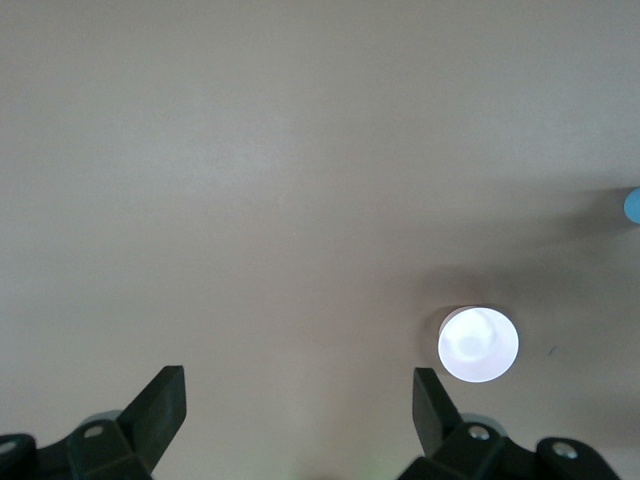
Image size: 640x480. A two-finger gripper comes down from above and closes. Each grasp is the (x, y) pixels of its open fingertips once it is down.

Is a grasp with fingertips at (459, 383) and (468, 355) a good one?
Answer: Yes

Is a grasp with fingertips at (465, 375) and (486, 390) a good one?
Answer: No

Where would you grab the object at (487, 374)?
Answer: [[482, 345], [515, 370]]

